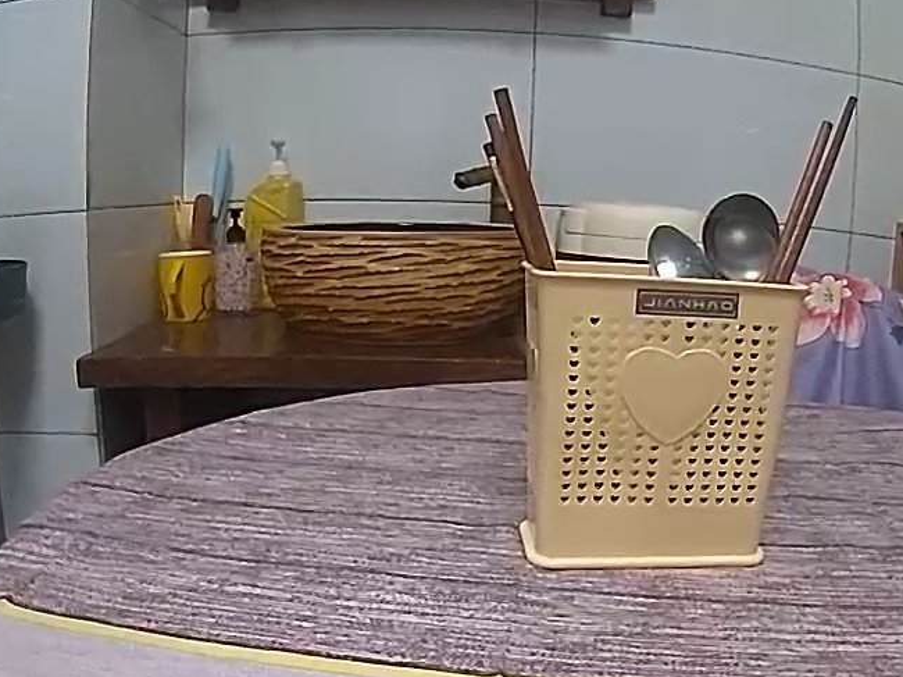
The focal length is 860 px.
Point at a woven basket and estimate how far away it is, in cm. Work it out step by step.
Location: (381, 281)
Endpoints: (391, 224), (391, 338)
Apparent size = 338 − 224 = 114 px
True size ≈ 13.9 cm
Distance from the camera = focal length × true size ÷ apparent size = 860 × 13.9 ÷ 114 = 104.9 cm
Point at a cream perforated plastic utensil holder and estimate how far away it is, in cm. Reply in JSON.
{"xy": [659, 382], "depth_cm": 41.8}
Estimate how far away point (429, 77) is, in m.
1.32
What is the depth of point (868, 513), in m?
0.53
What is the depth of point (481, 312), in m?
1.06
